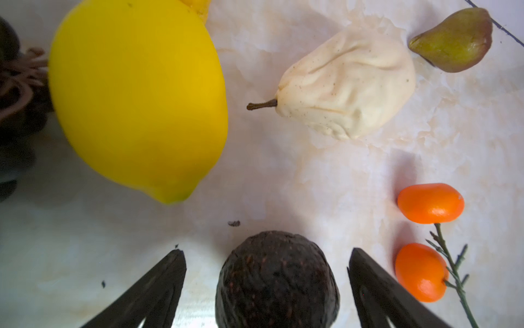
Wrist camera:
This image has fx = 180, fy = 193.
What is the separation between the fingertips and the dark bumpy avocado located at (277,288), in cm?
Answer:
Around 1.8 cm to the dark bumpy avocado located at (277,288).
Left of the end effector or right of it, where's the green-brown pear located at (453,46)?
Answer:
Right, judging by the image.
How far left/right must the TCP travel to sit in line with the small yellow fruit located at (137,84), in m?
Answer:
0.041 m left, approximately.
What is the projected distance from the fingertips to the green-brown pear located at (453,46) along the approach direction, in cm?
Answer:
14.0 cm forward.
